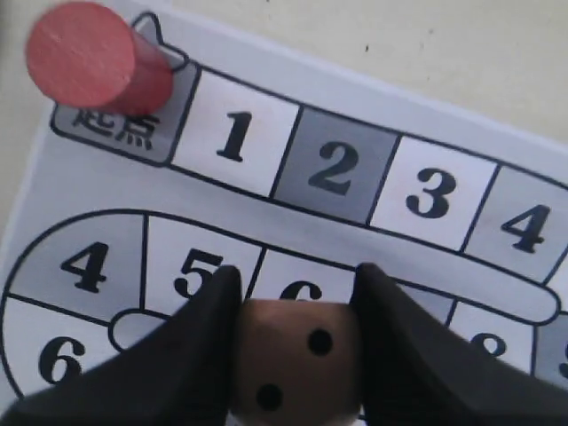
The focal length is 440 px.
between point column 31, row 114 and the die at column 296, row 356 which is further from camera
point column 31, row 114
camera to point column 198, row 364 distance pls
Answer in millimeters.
around 72 mm
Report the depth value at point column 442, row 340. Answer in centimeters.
around 7.8 cm
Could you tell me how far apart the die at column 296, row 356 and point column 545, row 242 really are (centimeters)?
around 15.6 cm
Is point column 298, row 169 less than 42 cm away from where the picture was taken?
yes
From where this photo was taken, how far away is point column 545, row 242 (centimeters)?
around 20.3 cm
